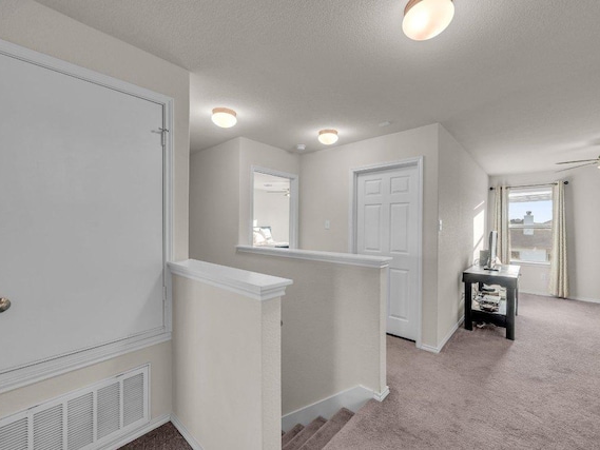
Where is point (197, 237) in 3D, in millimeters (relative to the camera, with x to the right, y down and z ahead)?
(-1530, 192, 4048)

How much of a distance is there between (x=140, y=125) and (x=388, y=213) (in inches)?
105

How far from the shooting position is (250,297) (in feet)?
3.91

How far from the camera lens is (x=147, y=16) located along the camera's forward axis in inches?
56.8

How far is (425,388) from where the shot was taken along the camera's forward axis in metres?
2.13

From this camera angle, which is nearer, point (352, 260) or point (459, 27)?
point (459, 27)

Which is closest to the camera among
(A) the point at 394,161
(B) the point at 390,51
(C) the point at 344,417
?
(B) the point at 390,51

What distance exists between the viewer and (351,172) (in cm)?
353

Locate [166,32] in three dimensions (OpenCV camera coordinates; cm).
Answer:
(-77, -111, 156)

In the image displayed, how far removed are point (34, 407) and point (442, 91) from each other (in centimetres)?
326

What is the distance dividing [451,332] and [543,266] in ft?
11.3

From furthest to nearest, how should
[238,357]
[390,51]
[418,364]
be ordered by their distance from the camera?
[418,364], [390,51], [238,357]

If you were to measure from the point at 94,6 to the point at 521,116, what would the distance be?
11.4 ft

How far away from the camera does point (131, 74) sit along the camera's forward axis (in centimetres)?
168

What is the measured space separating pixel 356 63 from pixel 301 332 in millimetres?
2263

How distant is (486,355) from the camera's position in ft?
8.74

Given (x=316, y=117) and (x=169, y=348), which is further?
(x=316, y=117)

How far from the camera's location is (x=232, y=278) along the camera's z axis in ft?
4.16

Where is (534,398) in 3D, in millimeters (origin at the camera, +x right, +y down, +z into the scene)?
(1770, 1315, 1974)

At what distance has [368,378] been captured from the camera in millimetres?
2025

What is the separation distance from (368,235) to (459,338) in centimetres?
159

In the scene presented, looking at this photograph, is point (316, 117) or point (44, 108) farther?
point (316, 117)

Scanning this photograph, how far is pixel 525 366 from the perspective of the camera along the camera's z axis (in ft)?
8.03
